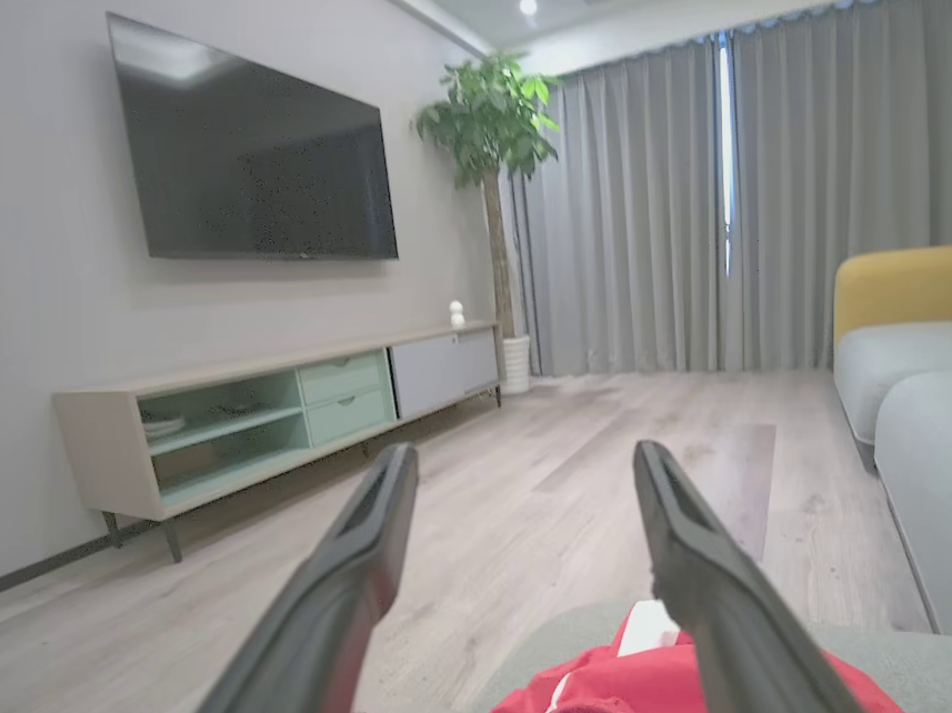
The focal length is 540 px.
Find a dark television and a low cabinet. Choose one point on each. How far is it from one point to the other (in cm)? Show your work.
Dark television: pixel (256, 159), depth ≈ 200.3 cm
Low cabinet: pixel (256, 414), depth ≈ 183.0 cm
Gap across the image ≈ 96.4 cm
Depth gap = 200.3 - 183.0 = 17.3 cm
Straight-line distance = sqrt(gap across the image^2 + depth gap^2) = sqrt(96.4^2 + 17.3^2) = 97.9 cm
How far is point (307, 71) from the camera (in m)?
2.300
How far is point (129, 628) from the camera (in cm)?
122.0
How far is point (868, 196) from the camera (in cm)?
304.6
